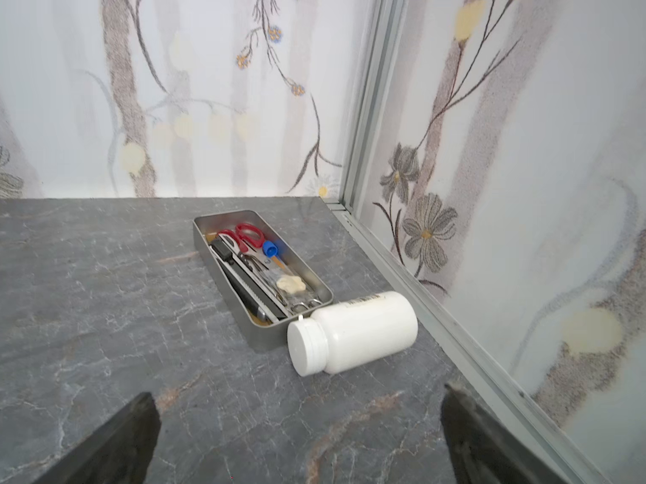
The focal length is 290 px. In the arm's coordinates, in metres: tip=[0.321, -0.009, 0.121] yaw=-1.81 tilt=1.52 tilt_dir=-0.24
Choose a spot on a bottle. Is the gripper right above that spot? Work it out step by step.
Bottle: pixel (357, 330)
Where the gripper would land: below the picture
Gap right in the picture ~ 0.055 m
Gap up in the picture ~ 0.107 m
Picture right, in the arm's axes = (cos(yaw), sin(yaw)) = (cos(-1.81), sin(-1.81)) = (-0.237, -0.972)
Picture up, in the arm's axes = (-sin(yaw), cos(yaw)) = (0.972, -0.237)
Move = gap right * picture right + gap up * picture up = 0.055 * (-0.237, -0.972) + 0.107 * (0.972, -0.237) = (0.091, -0.079) m
New position = tip + move = (0.321, -0.009) + (0.091, -0.079) = (0.412, -0.088) m
Length of the move = sqrt(0.091**2 + (-0.079)**2) = 0.121 m
Lined up (within 0.02 m)? 0.121 >= 0.02, so no
